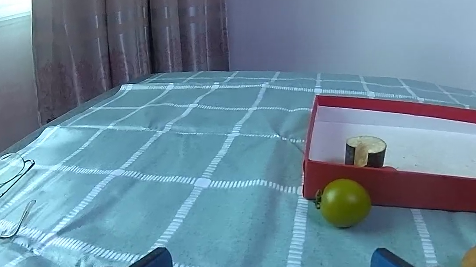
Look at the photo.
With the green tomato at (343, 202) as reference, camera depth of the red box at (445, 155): farther.
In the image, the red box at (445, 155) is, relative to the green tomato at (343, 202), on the right.
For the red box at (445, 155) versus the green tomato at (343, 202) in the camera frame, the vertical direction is up.
